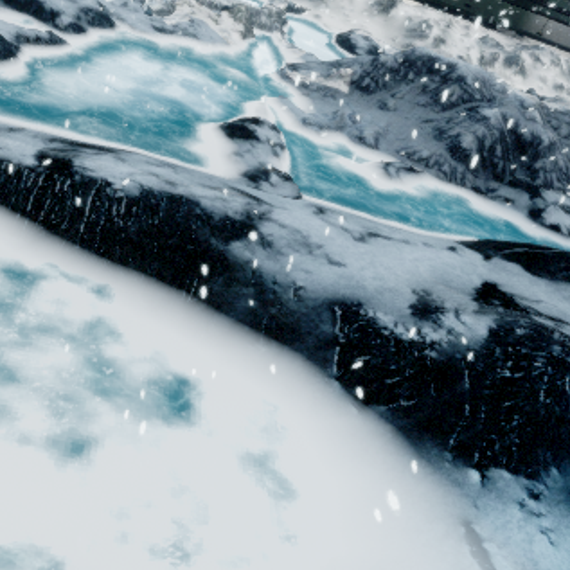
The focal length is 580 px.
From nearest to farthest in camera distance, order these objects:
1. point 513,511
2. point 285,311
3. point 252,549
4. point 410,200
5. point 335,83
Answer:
point 252,549
point 513,511
point 285,311
point 410,200
point 335,83

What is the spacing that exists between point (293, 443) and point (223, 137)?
6.40 meters

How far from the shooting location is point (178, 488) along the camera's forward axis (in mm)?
4238

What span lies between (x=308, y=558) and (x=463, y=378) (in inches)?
106

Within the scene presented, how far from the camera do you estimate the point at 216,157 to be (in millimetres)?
9494

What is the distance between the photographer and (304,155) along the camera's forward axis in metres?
11.5

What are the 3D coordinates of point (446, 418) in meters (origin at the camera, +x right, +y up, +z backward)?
(1.51, -1.31, -5.71)

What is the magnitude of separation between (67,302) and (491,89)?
11845 mm

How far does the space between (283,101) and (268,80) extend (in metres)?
1.85

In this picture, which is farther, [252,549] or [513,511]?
[513,511]

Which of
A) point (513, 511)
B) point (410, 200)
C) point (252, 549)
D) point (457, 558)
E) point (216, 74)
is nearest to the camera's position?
point (252, 549)

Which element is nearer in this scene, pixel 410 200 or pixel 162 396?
pixel 162 396

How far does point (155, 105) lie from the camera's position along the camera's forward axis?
11.0 metres

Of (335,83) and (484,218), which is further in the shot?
(335,83)

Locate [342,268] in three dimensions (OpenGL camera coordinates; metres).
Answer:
(0.63, 0.13, -7.13)

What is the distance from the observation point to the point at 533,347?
6.56m

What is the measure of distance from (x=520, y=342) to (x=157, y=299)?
3.86 m

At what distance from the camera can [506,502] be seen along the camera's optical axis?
517cm

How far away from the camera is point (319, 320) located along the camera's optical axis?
6225 mm

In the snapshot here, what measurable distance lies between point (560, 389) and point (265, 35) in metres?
14.5

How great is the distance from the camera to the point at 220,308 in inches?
235

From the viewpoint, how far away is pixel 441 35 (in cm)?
2389

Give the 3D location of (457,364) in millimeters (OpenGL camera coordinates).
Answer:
(1706, -856, -6184)
